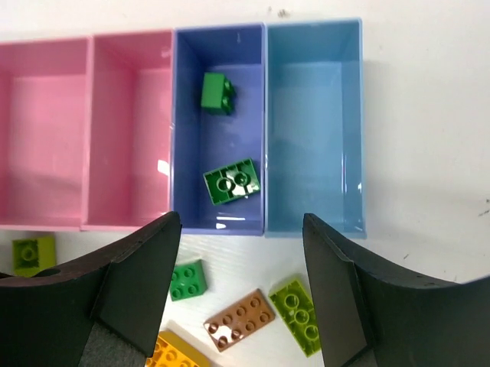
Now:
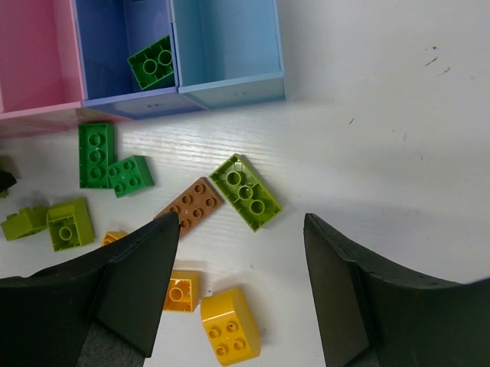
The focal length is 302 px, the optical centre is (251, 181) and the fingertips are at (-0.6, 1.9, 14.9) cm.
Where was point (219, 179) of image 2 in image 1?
[277, 300]
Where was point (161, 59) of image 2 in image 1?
[236, 179]
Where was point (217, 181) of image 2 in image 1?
[275, 302]
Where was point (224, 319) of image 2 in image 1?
out of view
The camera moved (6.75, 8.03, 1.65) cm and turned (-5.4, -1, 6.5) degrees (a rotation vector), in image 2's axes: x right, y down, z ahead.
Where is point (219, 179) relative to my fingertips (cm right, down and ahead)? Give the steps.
In image 1: (277, 300)
Lens distortion: small
With the camera's turn undone = (277, 300) rotated by (5.4, 1, -6.5) degrees = (293, 265)
Disparity in y = 265 − 179 = 86 px
Pixels from centre = 265 − 181 = 84 px
Depth = (focal length × move down − pixels from centre × move ahead) / disparity = (302 × 8.03 − 84 × 1.65) / 86 = (2425.06 − 138.6) / 86 = 2286.46 / 86 = 26.6 cm
Right of the camera = (x − centre x) × depth / focal length = (219 − 251) × 26.6 / 302 = -2.8 cm
Down from the camera = (y − centre y) × depth / focal length = (179 − 181) × 26.6 / 302 = -0.2 cm
Offset = (right, down, depth) − fingertips = (-2.8, -0.2, 26.6) − (-0.6, 1.9, 14.9) = (-2.2, -2.1, 11.7) cm
Between the fingers? no
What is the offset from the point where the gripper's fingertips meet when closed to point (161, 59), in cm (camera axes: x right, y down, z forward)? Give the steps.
In image 1: (236, 179)
Lens distortion: small
With the camera's turn undone = (236, 179) rotated by (5.4, 1, -6.5) degrees = (239, 152)
Disparity in y = 152 − 59 = 93 px
Pixels from centre = 152 − 181 = -29 px
Depth = (focal length × move down − pixels from centre × move ahead) / disparity = (302 × 8.03 − (-29) × 1.65) / 93 = (2425.06 − (-47.85)) / 93 = 2472.91 / 93 = 26.6 cm
Right of the camera = (x − centre x) × depth / focal length = (161 − 251) × 26.6 / 302 = -7.9 cm
Down from the camera = (y − centre y) × depth / focal length = (59 − 181) × 26.6 / 302 = -10.7 cm
Offset = (right, down, depth) − fingertips = (-7.9, -10.7, 26.6) − (-0.6, 1.9, 14.9) = (-7.3, -12.6, 11.7) cm
Between the fingers? no
